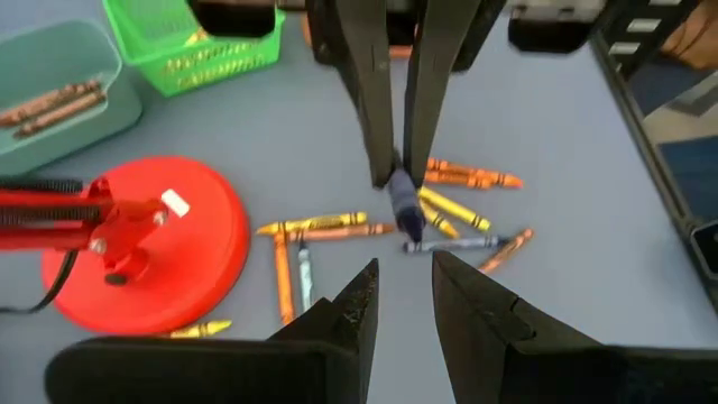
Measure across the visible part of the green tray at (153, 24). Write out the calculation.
Actual size ≈ 14.4 cm
Opposite edges: (119, 48), (279, 48)
Size in pixels = 279 − 119 = 160 px
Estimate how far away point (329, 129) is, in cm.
35.8
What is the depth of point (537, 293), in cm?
29.2
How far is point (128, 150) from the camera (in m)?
0.34
